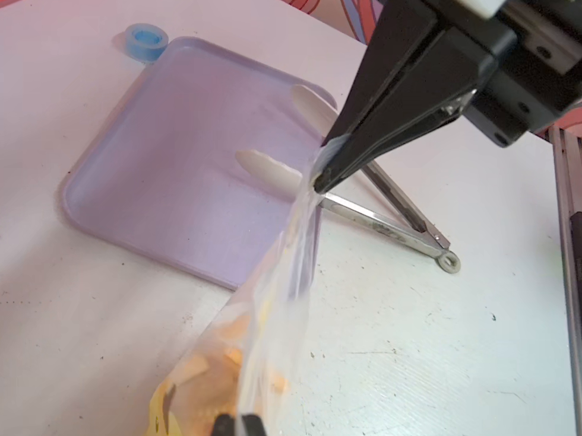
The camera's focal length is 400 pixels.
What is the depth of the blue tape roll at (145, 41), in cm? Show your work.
Actual size ≈ 5.6 cm
Edges: (124, 32), (163, 51)
Size in pixels = √((163 − 124)² + (51 − 32)²) = 43 px
Depth = focal length × actual size ÷ size in pixels = 400 × 5.6 ÷ 43 = 52.1 cm
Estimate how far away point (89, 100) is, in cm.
42.0
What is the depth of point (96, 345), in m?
0.277
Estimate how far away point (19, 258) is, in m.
0.301
